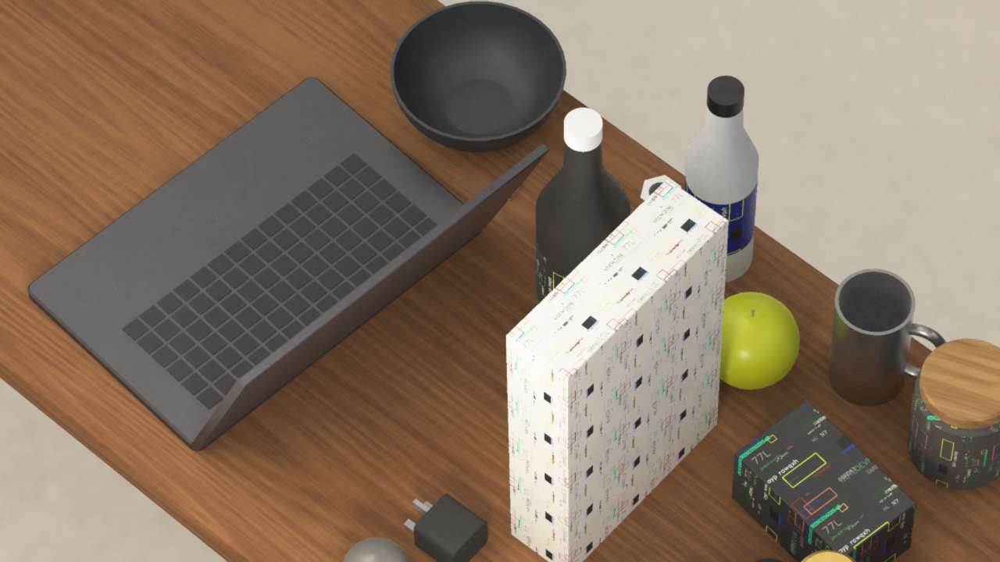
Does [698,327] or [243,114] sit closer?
[698,327]

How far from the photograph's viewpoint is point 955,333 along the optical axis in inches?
166.29

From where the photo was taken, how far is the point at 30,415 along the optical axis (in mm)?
4183

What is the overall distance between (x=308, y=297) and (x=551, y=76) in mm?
302

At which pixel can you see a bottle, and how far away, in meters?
(726, 170), 3.179 meters

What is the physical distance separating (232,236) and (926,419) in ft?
2.042

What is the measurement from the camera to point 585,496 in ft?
10.078

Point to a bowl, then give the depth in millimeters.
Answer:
(478, 75), 3426 millimeters

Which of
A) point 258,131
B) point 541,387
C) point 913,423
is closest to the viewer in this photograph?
point 541,387

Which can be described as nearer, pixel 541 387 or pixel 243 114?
pixel 541 387

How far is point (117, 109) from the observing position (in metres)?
3.417

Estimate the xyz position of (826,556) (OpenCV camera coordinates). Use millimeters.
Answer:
(251, 212, 2996)

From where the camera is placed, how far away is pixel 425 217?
3.332 meters

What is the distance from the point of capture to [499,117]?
11.156 ft

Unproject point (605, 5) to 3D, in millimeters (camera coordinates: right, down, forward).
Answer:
(122, -318, 4487)

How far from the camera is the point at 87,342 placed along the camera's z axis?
326.5 centimetres

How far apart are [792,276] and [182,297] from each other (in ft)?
1.694

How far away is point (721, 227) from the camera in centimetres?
297.8

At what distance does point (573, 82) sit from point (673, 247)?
57.94 inches
